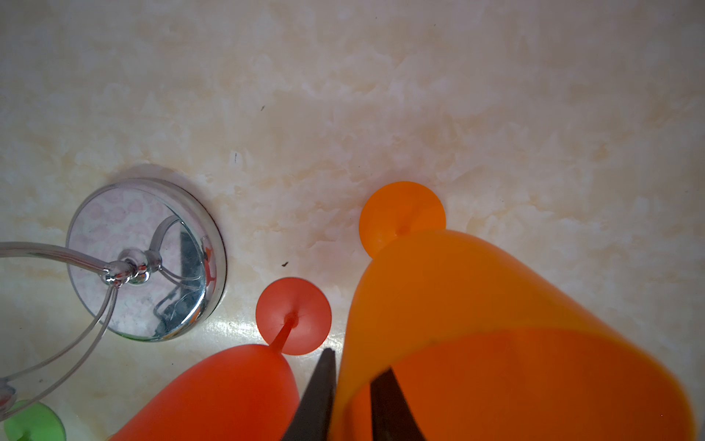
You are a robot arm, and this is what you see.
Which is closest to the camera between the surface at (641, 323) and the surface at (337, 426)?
surface at (337, 426)
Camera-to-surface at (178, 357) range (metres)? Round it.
0.26
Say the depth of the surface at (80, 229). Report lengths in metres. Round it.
0.22
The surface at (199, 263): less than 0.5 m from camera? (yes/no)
Yes.
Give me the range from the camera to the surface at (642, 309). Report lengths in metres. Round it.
0.22
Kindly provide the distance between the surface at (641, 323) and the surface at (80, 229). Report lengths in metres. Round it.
0.51
